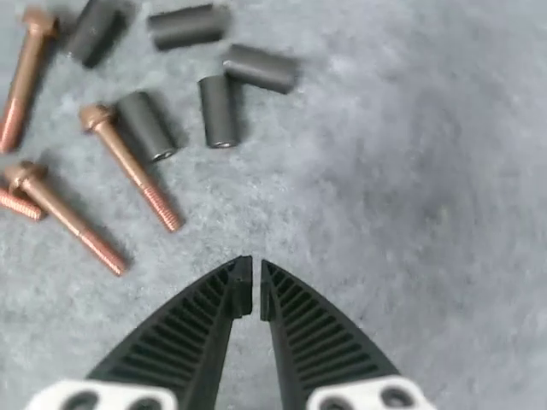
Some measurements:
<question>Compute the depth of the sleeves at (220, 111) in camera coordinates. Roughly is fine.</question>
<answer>~20 cm.</answer>
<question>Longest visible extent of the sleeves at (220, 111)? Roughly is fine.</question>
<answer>~4 cm.</answer>
